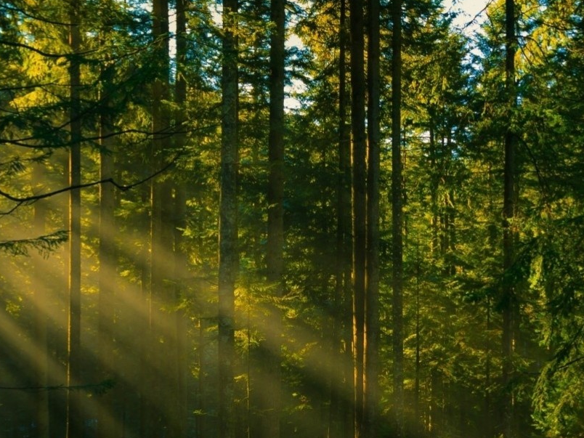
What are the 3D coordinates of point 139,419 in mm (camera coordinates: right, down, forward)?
(-4485, 5953, 19197)

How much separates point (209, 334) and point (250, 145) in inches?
286

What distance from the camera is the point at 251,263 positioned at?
719 inches

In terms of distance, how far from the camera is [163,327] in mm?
18726

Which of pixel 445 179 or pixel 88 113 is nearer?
pixel 88 113

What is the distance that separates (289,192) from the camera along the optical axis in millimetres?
18835

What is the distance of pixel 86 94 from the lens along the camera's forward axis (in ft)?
32.6

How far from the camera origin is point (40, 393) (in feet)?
46.8

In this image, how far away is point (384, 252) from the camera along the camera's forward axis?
17.2 meters

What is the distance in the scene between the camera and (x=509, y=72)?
11738 millimetres

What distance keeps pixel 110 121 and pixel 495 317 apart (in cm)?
1556

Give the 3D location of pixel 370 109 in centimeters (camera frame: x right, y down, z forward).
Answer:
(146, -202, 1118)

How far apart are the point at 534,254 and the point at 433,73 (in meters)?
5.33

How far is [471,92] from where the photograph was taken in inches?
496

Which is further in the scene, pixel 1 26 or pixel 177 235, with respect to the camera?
pixel 177 235

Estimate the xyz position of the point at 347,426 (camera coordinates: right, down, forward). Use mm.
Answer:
(1964, 7075, 21533)

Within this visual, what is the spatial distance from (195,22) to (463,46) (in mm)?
5566

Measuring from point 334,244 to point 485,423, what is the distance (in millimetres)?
18207

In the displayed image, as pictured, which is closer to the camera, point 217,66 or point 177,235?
point 217,66

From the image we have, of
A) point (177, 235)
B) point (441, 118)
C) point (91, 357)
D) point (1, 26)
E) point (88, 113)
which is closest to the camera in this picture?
point (88, 113)

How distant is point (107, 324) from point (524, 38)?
57.5 feet

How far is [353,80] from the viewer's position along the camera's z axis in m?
11.3

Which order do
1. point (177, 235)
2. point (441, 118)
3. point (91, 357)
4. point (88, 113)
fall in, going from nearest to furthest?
point (88, 113)
point (441, 118)
point (177, 235)
point (91, 357)
